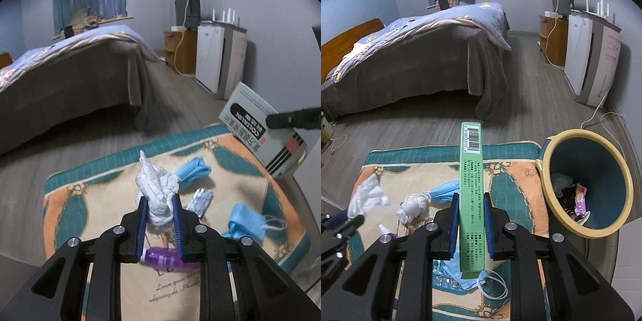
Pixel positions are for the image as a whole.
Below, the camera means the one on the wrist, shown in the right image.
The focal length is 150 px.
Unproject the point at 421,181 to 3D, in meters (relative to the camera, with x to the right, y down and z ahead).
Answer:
(-0.140, 0.050, 0.331)

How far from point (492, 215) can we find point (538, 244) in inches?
1.33

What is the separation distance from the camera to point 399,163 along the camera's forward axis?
359mm

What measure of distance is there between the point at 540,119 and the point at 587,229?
623 mm

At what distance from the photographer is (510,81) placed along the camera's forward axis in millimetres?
958

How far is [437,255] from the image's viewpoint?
63mm

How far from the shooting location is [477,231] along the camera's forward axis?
98mm

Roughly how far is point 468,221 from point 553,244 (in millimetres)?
59

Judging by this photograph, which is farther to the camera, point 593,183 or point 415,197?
point 593,183

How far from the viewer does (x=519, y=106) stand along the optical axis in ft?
2.587

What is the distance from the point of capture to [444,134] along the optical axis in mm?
728

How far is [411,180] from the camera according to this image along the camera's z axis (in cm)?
33.5

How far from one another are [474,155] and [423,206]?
0.213 meters

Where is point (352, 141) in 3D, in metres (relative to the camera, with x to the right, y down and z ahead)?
(-0.978, -0.150, 0.838)

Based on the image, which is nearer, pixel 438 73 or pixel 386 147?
pixel 438 73

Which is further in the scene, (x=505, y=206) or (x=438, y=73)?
(x=438, y=73)

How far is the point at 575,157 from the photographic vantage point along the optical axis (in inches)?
14.56
